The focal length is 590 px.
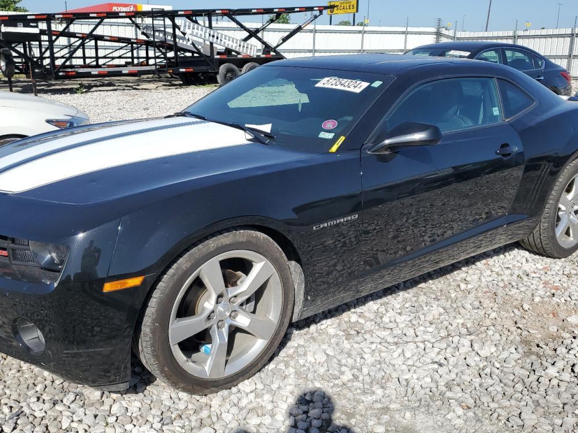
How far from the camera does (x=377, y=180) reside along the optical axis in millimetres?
3142

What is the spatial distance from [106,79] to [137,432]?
72.0 feet

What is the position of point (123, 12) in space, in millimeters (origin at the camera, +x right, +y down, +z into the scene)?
(-5030, -6201, 17748)

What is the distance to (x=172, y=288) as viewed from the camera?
2457mm

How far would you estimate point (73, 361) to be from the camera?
7.87ft

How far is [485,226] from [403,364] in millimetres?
1228

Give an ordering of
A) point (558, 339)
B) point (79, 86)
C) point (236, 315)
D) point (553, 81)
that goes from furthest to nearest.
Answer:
point (79, 86), point (553, 81), point (558, 339), point (236, 315)

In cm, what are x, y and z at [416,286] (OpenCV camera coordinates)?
(89, 49, 412)

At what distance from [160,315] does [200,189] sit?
57 cm

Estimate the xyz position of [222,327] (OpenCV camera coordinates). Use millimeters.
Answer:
(-308, 517, 2728)

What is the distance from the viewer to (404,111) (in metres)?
3.41

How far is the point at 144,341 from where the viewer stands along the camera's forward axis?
2.47 m

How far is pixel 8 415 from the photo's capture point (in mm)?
2613

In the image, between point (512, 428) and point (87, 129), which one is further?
point (87, 129)

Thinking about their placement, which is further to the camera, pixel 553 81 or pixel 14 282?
pixel 553 81

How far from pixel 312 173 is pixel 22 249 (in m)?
1.37

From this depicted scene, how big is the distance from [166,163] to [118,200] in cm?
46

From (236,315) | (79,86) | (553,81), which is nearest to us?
(236,315)

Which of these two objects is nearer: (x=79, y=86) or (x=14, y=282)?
(x=14, y=282)

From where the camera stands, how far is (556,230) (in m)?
4.54

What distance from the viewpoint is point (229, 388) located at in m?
2.86

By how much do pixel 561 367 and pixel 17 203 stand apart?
2859 mm

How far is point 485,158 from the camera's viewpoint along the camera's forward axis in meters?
3.72
